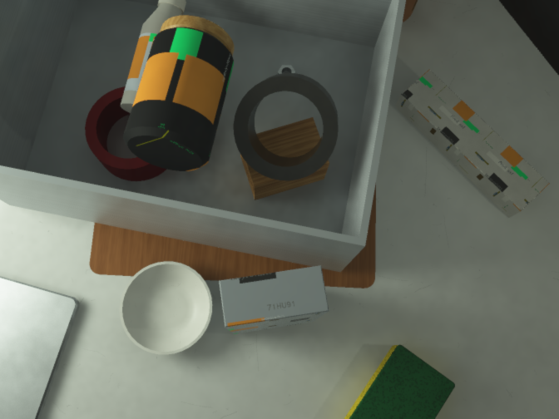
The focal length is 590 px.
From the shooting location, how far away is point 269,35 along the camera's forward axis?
0.758 meters

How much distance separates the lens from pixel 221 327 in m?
0.672

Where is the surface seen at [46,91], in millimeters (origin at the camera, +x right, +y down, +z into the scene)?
(-286, -146, 722)

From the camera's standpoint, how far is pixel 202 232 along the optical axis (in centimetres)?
61.9

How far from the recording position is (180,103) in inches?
21.60

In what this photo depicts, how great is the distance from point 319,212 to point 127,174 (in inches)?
9.01

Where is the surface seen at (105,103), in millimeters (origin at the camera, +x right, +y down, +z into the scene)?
(-201, -122, 678)

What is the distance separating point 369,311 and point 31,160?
0.442 m

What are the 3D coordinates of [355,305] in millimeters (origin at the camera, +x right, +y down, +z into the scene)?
(88, 111, 683)

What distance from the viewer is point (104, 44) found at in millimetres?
749

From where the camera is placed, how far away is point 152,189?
705 mm

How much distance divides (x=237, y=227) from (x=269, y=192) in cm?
14.2

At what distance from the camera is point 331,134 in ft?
1.928

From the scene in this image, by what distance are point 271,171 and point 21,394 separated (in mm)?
364

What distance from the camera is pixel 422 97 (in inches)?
27.84

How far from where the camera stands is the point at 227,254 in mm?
692

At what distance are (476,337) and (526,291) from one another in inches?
3.27
